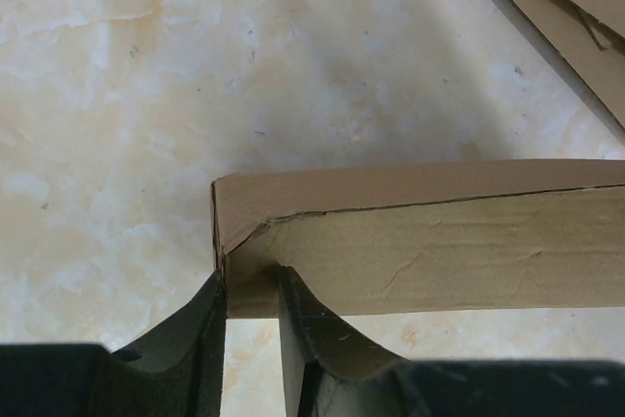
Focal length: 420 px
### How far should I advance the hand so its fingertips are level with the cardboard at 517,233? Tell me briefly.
About 1.3 cm, forward only.

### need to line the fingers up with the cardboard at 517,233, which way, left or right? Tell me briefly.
Hmm, right.

